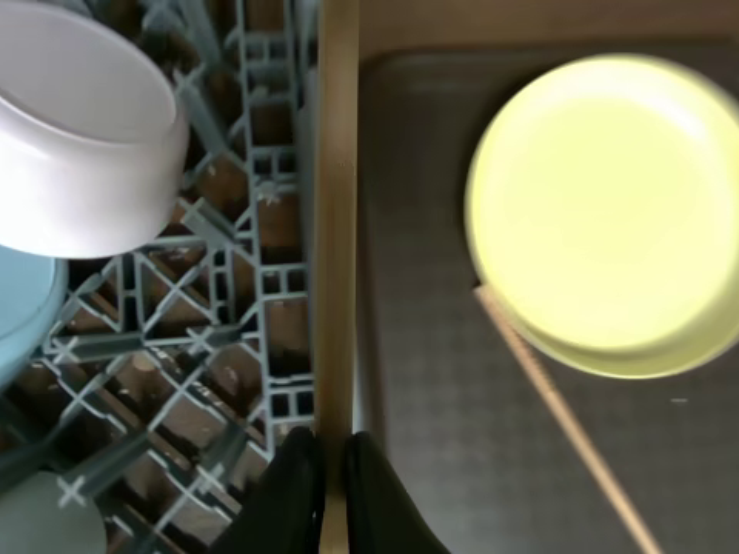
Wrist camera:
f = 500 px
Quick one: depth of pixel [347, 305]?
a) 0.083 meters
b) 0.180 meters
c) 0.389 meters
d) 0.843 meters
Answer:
a)
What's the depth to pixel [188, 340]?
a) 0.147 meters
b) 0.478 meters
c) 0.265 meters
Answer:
c)
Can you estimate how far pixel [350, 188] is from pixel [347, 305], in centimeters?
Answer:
1.9 centimeters.
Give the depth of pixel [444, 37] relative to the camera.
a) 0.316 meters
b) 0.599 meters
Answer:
a)
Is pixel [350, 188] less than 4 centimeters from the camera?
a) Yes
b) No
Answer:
b)
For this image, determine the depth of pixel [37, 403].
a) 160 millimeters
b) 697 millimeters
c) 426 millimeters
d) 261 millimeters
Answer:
d)
